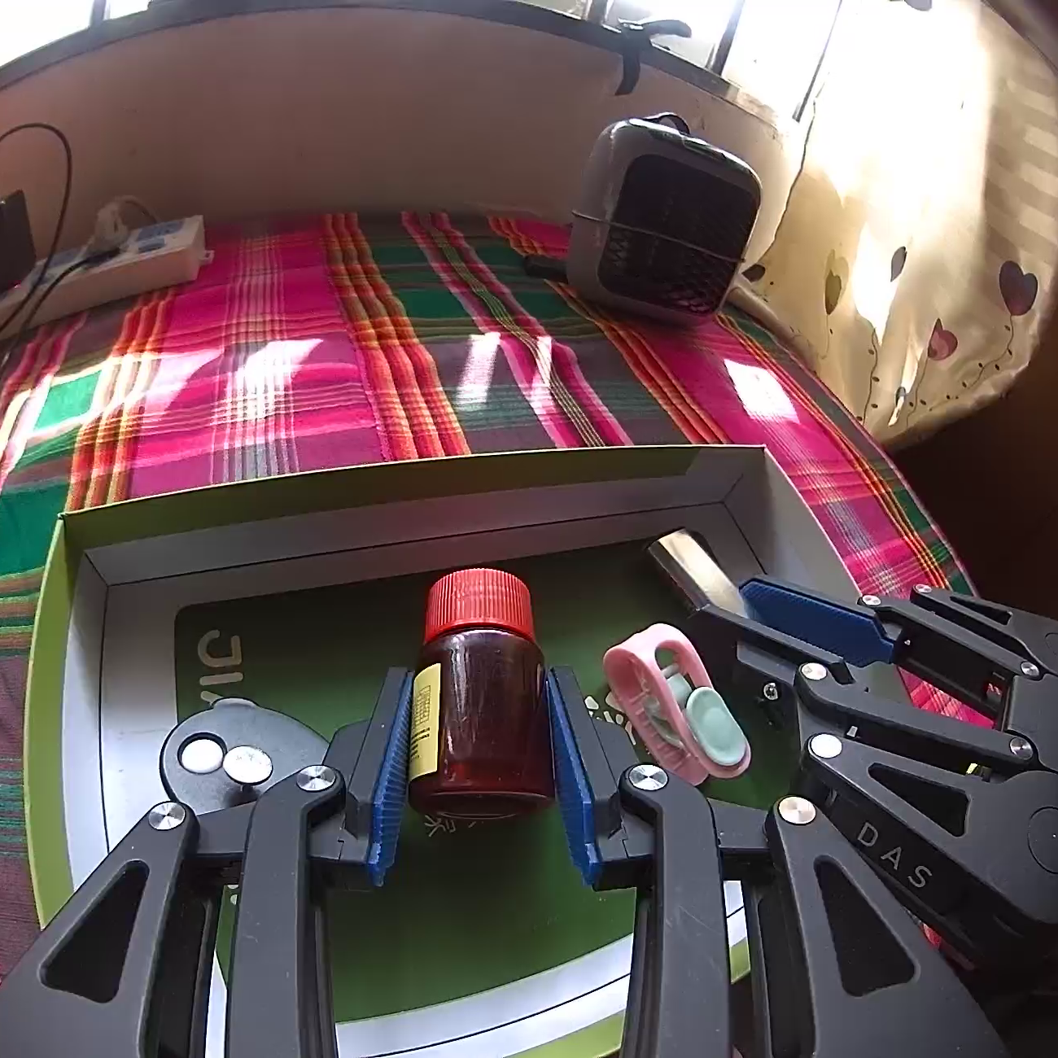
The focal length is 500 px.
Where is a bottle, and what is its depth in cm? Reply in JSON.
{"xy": [478, 732], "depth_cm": 9.5}
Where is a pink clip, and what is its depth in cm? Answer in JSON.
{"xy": [632, 670], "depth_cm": 13.2}
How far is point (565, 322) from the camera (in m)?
0.272
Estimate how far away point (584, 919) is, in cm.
10.2
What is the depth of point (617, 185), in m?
0.225
